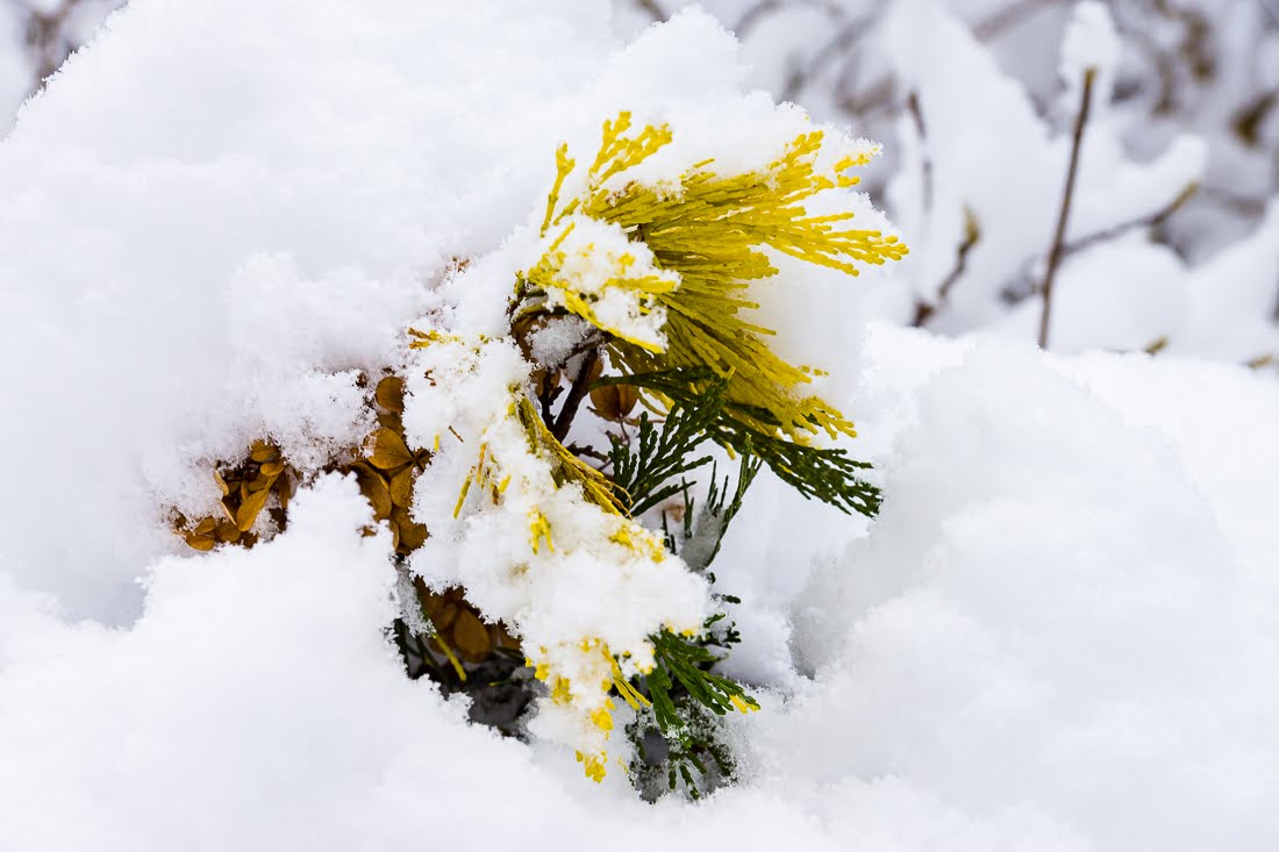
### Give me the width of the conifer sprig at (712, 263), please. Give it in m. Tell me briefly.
0.08m wide.

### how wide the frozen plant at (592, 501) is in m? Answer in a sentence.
My estimate is 0.13m.

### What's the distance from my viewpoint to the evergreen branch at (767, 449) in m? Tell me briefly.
Maybe 0.26m.

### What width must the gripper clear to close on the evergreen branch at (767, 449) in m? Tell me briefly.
Somewhere near 0.03m.

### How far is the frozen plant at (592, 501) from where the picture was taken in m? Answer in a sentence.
The camera is 0.24m from the frozen plant at (592, 501).

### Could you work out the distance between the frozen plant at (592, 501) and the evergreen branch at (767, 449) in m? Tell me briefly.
Roughly 0.04m in a straight line.

